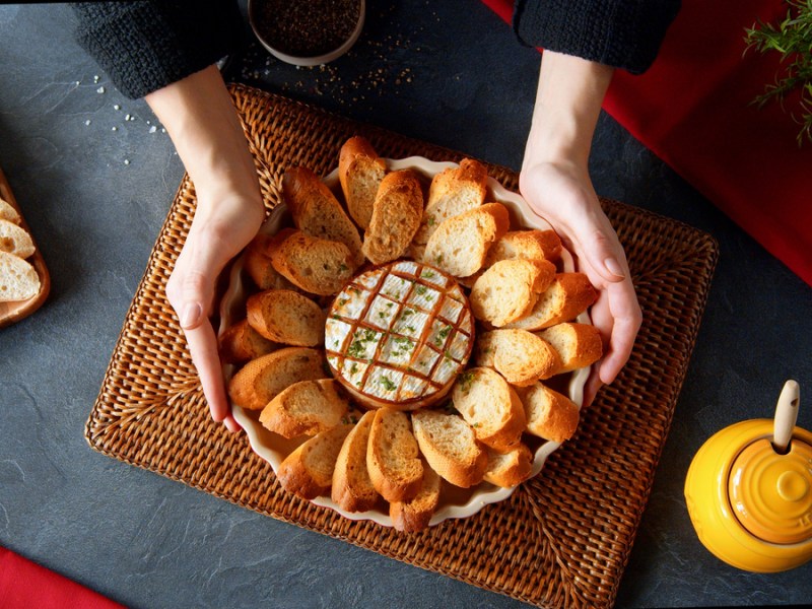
Width of the scored cheese crust located at column 399, row 335 please. Answer: 11 centimeters
Give me the depth of the scored cheese crust located at column 399, row 335. Answer: 88 centimeters
I'd like to know the distance between the scored cheese crust located at column 399, row 335 and the toasted baguette slice located at column 354, row 470. Answer: 10 centimeters
